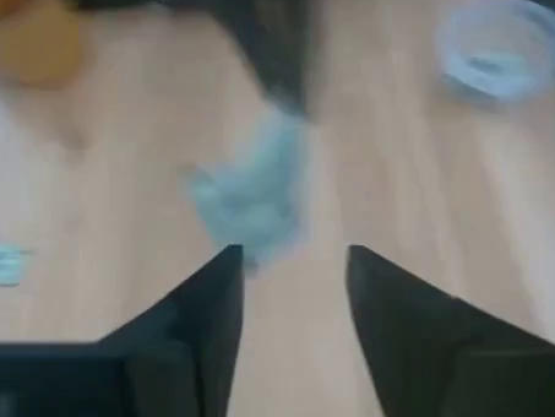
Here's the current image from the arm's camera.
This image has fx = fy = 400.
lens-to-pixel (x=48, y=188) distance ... 37.5 cm.
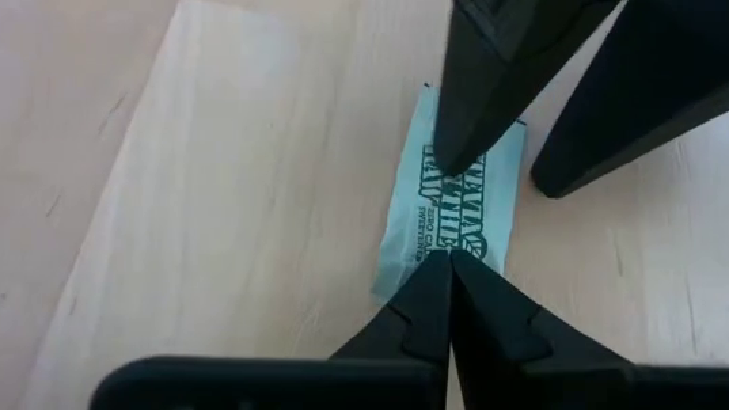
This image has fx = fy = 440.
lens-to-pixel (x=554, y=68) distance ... 8.1 cm.
